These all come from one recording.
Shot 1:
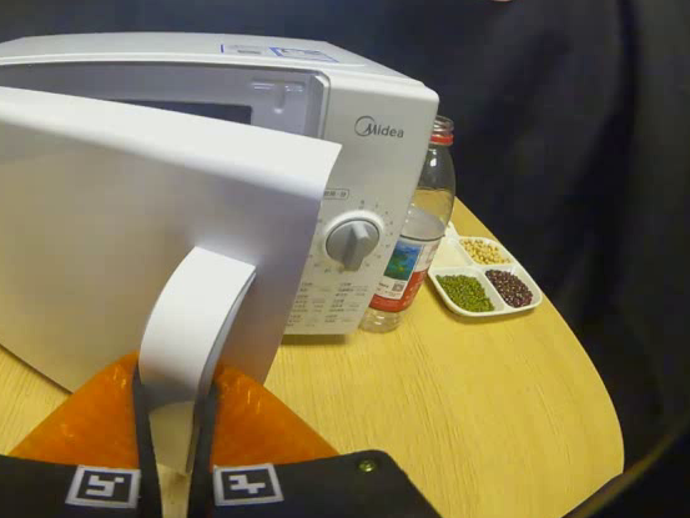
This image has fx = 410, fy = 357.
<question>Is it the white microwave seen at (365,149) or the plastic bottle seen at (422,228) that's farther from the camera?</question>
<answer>The plastic bottle.</answer>
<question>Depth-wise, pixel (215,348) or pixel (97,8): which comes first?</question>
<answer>Pixel (215,348).</answer>
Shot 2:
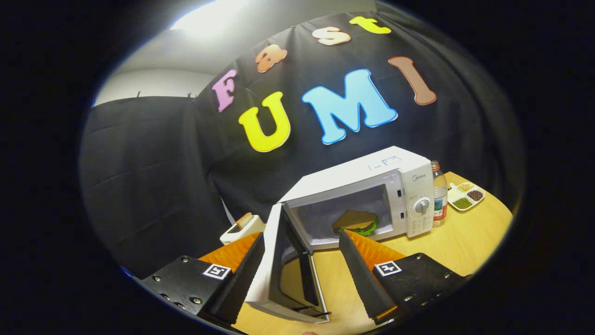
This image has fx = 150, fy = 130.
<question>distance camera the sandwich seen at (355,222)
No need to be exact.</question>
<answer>39 centimetres.</answer>
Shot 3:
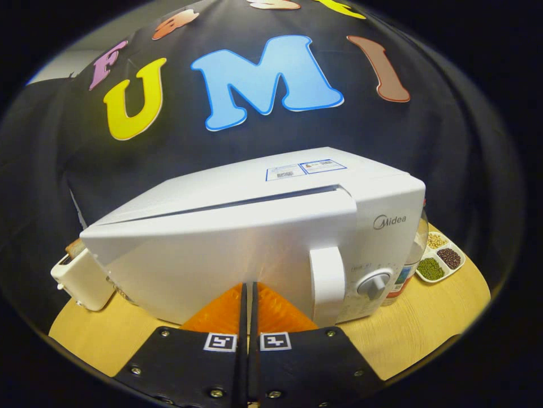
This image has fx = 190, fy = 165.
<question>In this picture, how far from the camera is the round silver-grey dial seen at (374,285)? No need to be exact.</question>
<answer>14 centimetres.</answer>
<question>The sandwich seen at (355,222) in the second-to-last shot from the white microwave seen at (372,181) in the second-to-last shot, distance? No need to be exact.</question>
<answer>16 centimetres.</answer>
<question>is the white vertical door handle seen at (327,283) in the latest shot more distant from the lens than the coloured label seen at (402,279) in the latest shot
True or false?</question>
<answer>False.</answer>
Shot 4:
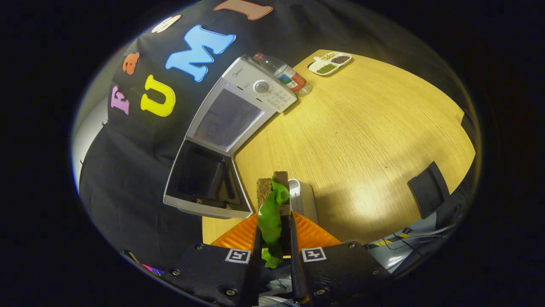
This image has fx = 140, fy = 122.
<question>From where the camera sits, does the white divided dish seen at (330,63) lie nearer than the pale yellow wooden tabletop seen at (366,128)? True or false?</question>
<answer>False.</answer>
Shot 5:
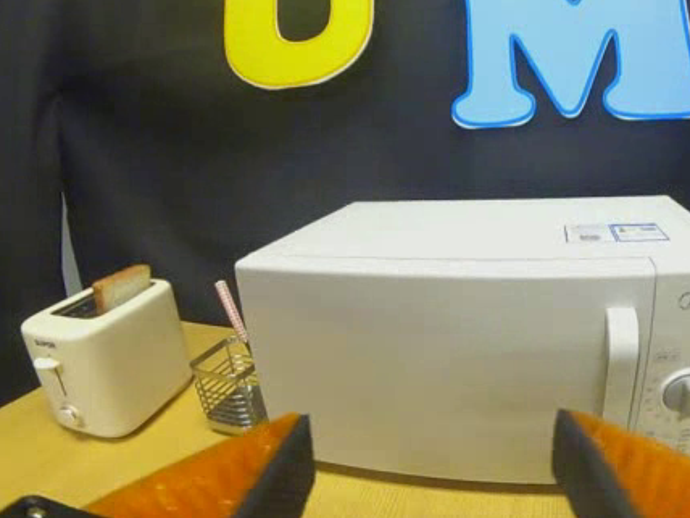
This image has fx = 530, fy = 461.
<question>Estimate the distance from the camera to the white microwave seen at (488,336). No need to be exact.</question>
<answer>35 centimetres.</answer>
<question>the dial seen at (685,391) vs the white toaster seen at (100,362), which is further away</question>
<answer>The white toaster.</answer>
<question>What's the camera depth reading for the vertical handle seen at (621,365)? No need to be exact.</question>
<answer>30 centimetres.</answer>
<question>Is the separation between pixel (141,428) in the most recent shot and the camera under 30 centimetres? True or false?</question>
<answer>False.</answer>
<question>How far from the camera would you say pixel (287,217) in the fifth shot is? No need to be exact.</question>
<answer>82 centimetres.</answer>
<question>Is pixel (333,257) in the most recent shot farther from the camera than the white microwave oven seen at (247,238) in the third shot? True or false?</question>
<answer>True.</answer>
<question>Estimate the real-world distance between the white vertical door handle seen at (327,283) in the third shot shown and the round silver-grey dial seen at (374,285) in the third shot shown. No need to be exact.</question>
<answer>8 centimetres.</answer>
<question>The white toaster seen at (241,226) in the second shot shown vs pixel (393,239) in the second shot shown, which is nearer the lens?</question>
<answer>Pixel (393,239) in the second shot shown.</answer>
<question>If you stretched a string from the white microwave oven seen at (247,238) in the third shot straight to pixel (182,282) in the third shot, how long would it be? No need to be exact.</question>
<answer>9 centimetres.</answer>
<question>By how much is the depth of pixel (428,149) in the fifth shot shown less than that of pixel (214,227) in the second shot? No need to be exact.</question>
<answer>14 centimetres.</answer>
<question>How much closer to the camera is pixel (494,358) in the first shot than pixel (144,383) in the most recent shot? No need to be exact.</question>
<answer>22 centimetres.</answer>
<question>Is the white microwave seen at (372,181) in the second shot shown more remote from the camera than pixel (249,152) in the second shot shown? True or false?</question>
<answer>False.</answer>
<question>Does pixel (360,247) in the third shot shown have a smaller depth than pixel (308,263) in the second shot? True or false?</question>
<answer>True.</answer>
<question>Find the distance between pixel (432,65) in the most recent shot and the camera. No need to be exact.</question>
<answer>66 centimetres.</answer>
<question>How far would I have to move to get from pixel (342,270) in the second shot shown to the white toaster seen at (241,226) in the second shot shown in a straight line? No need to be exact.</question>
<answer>37 centimetres.</answer>
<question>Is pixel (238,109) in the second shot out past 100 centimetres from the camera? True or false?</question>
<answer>False.</answer>
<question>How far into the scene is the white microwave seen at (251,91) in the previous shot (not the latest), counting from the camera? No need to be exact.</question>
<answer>33 centimetres.</answer>
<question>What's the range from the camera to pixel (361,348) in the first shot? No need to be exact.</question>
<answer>35 centimetres.</answer>
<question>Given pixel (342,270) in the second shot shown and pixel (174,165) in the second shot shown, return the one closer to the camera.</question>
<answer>Pixel (342,270) in the second shot shown.</answer>
